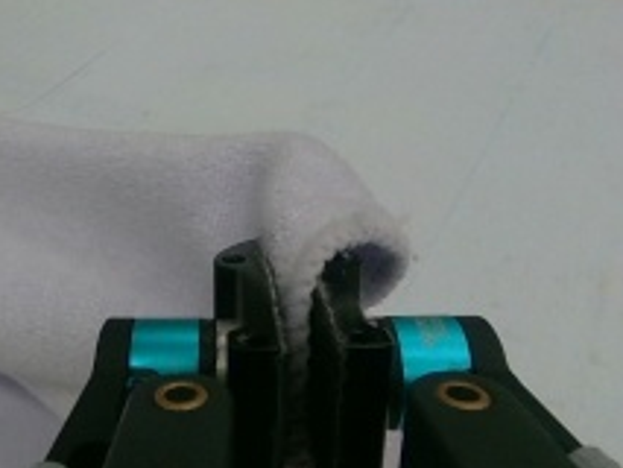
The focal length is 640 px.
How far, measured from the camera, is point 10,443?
17.5cm

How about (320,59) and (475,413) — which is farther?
(320,59)

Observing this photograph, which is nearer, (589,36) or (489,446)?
(489,446)

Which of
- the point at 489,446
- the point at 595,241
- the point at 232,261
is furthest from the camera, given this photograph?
the point at 595,241

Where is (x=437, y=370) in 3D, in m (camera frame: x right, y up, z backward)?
(0.016, -0.017, -0.083)

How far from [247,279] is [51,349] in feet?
0.292

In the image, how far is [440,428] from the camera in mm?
66

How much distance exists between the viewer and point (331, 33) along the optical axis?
340 millimetres

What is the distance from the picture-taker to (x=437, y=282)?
219 millimetres

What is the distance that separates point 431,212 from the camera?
243 millimetres

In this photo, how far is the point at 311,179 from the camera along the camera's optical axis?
0.393 feet

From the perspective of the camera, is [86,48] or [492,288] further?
[86,48]

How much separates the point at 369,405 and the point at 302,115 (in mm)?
221

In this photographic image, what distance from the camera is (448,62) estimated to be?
1.034 feet

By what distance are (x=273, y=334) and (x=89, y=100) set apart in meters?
0.258

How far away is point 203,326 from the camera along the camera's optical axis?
0.282 ft

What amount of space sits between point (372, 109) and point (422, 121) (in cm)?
2.2

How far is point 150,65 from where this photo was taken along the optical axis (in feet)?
1.071

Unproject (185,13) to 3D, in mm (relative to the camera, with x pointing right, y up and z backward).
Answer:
(-73, 127, -367)

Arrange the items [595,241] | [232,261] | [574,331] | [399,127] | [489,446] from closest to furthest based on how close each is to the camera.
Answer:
[489,446]
[232,261]
[574,331]
[595,241]
[399,127]

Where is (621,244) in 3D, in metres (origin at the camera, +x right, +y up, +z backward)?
(0.103, -0.004, -0.231)

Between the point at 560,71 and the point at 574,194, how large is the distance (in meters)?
0.084

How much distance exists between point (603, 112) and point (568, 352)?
0.127 metres
